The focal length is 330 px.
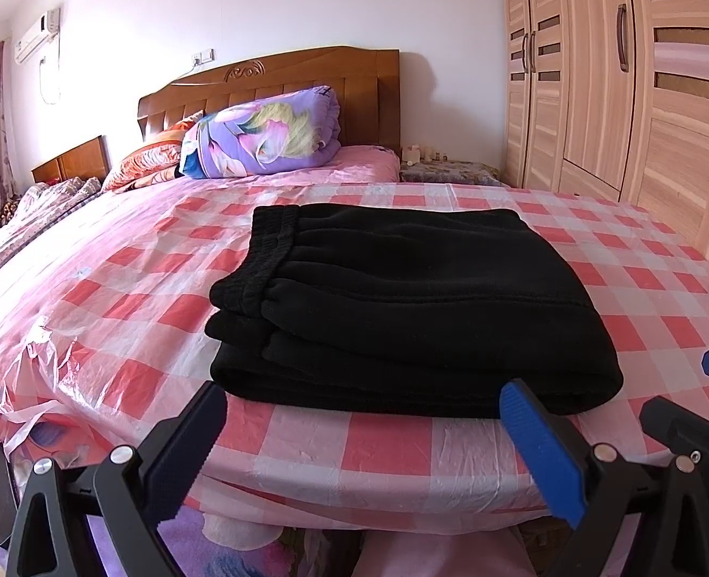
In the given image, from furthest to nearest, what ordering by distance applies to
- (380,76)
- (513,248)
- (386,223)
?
(380,76) > (386,223) > (513,248)

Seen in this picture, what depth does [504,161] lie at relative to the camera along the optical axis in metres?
1.65

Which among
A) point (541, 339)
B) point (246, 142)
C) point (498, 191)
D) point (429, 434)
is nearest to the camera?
point (541, 339)

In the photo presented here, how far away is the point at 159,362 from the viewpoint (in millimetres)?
269

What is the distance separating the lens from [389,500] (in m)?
0.18

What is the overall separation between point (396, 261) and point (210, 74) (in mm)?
2060

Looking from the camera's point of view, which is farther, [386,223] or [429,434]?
[386,223]

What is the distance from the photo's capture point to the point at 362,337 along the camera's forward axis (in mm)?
192

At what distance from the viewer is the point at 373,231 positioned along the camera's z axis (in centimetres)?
31.3

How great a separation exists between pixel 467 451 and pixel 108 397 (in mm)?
302

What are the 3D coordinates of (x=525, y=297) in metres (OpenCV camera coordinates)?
(0.116, 0.006, 0.205)

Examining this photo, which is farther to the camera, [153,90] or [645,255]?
[153,90]

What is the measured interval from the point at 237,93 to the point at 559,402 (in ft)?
6.71

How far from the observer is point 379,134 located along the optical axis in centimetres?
164.5

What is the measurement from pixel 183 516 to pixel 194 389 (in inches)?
4.75

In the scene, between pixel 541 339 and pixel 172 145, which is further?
pixel 172 145

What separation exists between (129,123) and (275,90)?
4.274ft

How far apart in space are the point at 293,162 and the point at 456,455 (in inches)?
48.37

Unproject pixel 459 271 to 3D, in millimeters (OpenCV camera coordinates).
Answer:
(86, -14, 264)

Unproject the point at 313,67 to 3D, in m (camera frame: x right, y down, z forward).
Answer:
(-0.229, -1.194, 1.508)

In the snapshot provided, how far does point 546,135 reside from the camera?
1079 mm

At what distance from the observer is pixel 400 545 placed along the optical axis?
9.12 inches

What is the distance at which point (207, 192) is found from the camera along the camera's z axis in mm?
684
